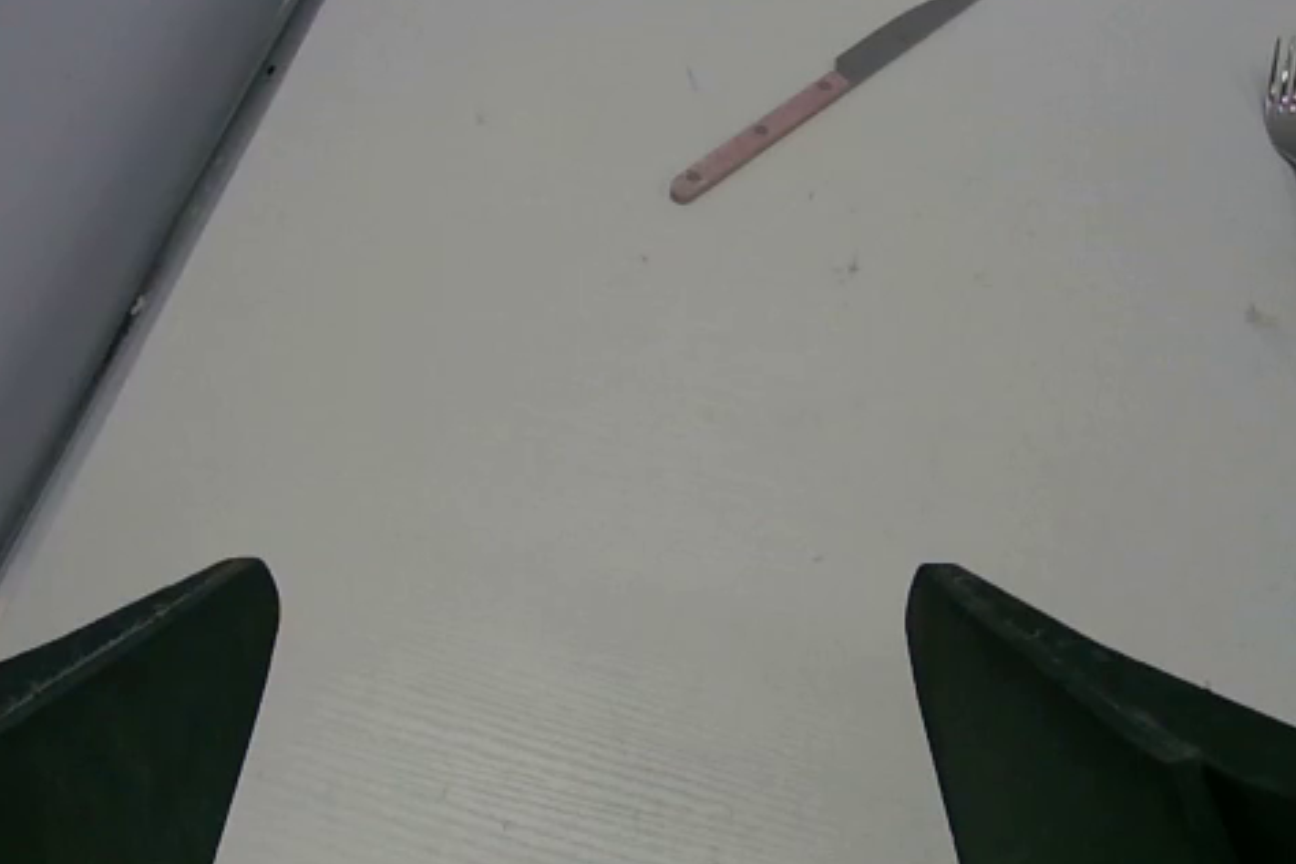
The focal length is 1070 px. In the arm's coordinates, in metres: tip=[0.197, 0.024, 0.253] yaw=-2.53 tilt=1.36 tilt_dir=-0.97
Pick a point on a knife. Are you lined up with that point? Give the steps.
Knife: pixel (818, 94)
Spot straight below the gripper: (567, 836)
Offset right in the image ≈ 0.112 m
Offset up in the image ≈ 0.351 m
Image right, in the arm's axes = (cos(yaw), sin(yaw)) = (cos(-2.53), sin(-2.53)) = (-0.819, -0.574)
Image up, in the arm's axes = (-sin(yaw), cos(yaw)) = (0.574, -0.819)
Move = offset right * image right + offset up * image up = 0.112 * (-0.819, -0.574) + 0.351 * (0.574, -0.819) = (0.110, -0.352) m
New position = tip + move = (0.197, 0.024) + (0.110, -0.352) = (0.307, -0.328) m
Length of the move = sqrt(0.110^2 + (-0.352)^2) = 0.369 m
Lined up (within 0.02 m)? 0.369 >= 0.02, so no
